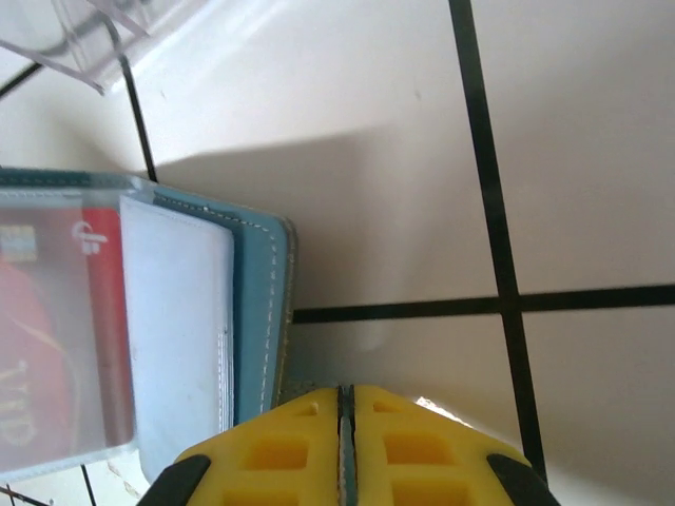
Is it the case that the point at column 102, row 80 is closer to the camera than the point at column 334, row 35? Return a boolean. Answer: False
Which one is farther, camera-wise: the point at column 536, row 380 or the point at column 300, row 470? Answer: The point at column 536, row 380.
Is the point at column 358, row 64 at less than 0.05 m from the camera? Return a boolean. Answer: False
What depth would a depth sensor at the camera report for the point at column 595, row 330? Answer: 0.079 m.
